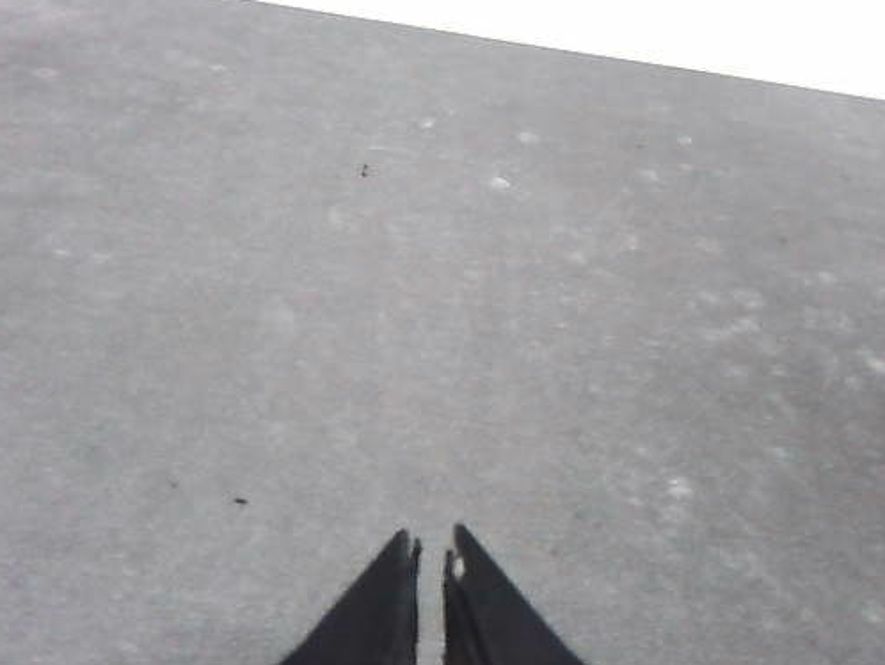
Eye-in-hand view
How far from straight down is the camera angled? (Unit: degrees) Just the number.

54

